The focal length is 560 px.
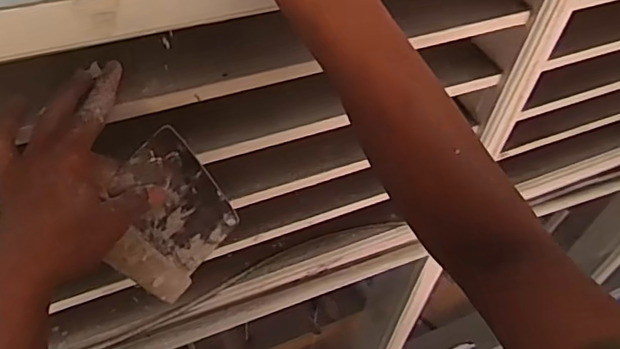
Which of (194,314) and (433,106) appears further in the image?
(194,314)

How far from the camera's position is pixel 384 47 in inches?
13.86

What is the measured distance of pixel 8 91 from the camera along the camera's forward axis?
433mm

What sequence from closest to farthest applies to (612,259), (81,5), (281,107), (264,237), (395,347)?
1. (81,5)
2. (281,107)
3. (264,237)
4. (395,347)
5. (612,259)

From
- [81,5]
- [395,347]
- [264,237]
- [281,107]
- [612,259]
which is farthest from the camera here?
[612,259]

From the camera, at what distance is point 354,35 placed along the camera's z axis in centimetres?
34.1

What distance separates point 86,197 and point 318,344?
3.639 feet

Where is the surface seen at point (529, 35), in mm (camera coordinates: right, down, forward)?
(238, -151, 603)

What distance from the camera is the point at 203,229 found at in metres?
0.552

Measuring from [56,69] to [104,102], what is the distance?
2.26 inches

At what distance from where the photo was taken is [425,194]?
38.9 centimetres

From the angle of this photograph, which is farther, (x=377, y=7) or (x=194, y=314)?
(x=194, y=314)

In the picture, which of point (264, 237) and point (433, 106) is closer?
point (433, 106)

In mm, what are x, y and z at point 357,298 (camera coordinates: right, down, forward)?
(110, 291, 1300)

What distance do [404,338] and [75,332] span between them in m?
0.869

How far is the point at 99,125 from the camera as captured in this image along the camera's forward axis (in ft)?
1.376

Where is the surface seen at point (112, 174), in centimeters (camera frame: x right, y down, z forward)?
(-14.4, 0.0, 40.6)

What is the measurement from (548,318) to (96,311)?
0.549m

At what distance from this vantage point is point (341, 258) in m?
0.789

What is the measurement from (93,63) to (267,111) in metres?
0.184

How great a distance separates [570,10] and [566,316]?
1.193ft

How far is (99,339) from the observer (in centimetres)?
66.9

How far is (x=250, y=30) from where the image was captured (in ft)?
1.555
